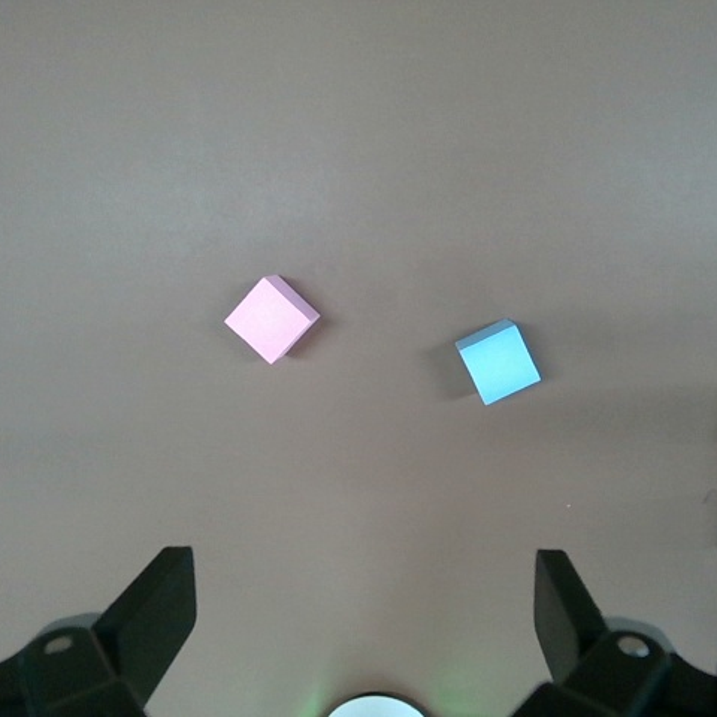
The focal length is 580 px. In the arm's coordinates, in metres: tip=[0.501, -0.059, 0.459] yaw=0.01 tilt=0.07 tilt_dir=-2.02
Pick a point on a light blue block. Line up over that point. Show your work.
Light blue block: pixel (496, 359)
Going straight down, the gripper lands at: (404, 359)
Error right in the image: about 0.091 m
Error up in the image: about 0.008 m
Image right, in the arm's axes = (cos(yaw), sin(yaw)) = (cos(0.01), sin(0.01)) = (1.000, 0.010)
Image up, in the arm's axes = (-sin(yaw), cos(yaw)) = (-0.010, 1.000)
Move = error right * image right + error up * image up = 0.091 * (1.000, 0.010) + 0.008 * (-0.010, 1.000) = (0.091, 0.009) m
New position = tip + move = (0.501, -0.059) + (0.091, 0.009) = (0.592, -0.050) m
Length of the move = sqrt(0.091^2 + 0.009^2) = 0.091 m
Lined up already (within 0.02 m)? 0.091 >= 0.02, so no
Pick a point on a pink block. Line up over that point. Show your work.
Pink block: pixel (271, 320)
Going straight down, the gripper lands at: (404, 359)
Error right in the image: about -0.129 m
Error up in the image: about 0.048 m
Image right, in the arm's axes = (cos(yaw), sin(yaw)) = (cos(0.01), sin(0.01)) = (1.000, 0.010)
Image up, in the arm's axes = (-sin(yaw), cos(yaw)) = (-0.010, 1.000)
Move = error right * image right + error up * image up = -0.129 * (1.000, 0.010) + 0.048 * (-0.010, 1.000) = (-0.129, 0.047) m
New position = tip + move = (0.501, -0.059) + (-0.129, 0.047) = (0.372, -0.012) m
Length of the move = sqrt((-0.129)^2 + 0.047^2) = 0.137 m
Lined up already (within 0.02 m)? 0.137 >= 0.02, so no
